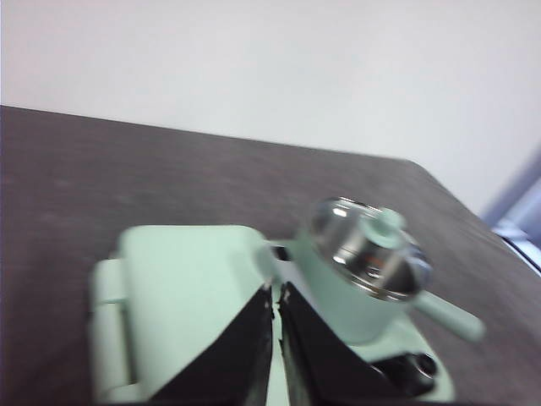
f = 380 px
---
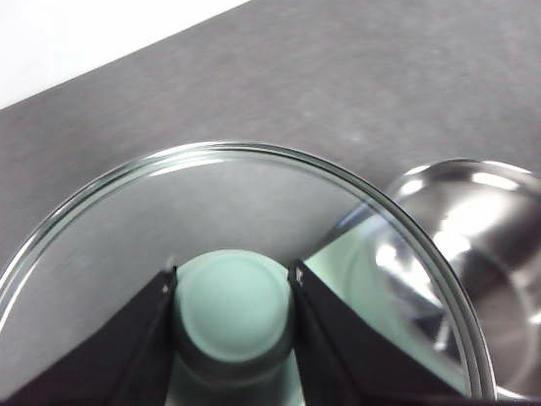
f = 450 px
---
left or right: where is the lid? left
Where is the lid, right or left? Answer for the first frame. right
